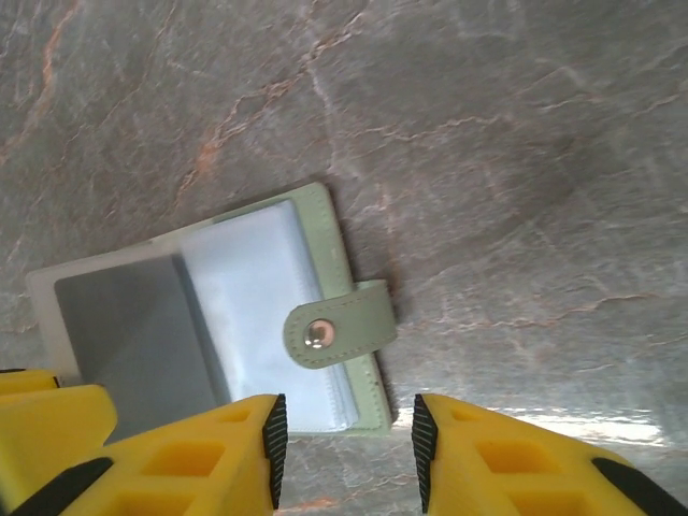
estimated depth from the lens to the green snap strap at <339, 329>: 13.9 centimetres
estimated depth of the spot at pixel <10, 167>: 24.7 centimetres
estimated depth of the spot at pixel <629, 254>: 12.6 centimetres
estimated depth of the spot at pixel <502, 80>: 13.1 centimetres
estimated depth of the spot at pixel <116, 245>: 22.1 centimetres
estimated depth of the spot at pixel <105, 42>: 19.7 centimetres
